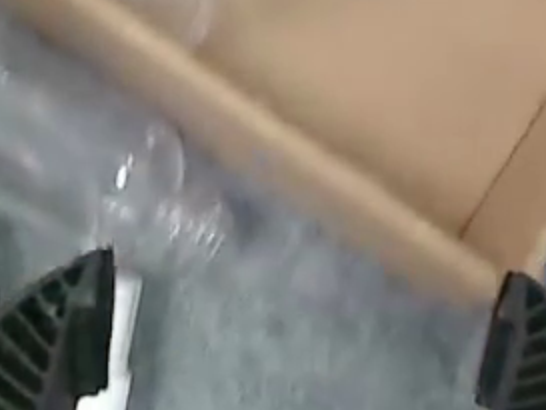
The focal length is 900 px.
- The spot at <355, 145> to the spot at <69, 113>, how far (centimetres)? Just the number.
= 8
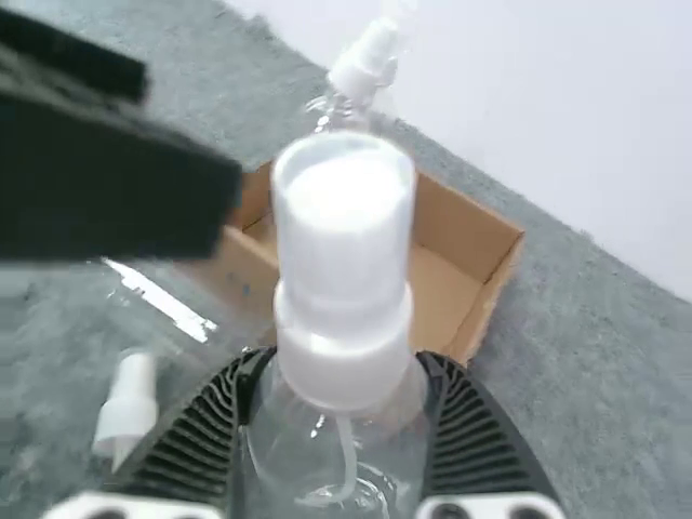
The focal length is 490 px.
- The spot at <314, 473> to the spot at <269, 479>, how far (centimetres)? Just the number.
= 1
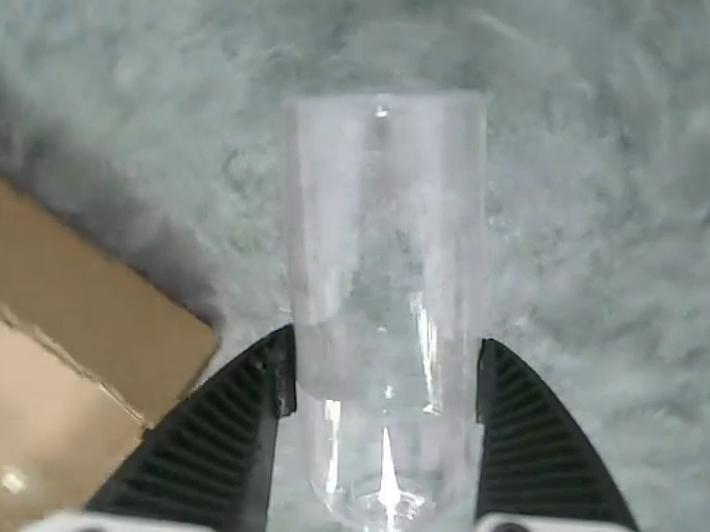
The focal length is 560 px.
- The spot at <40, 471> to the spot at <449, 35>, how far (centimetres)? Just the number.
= 22
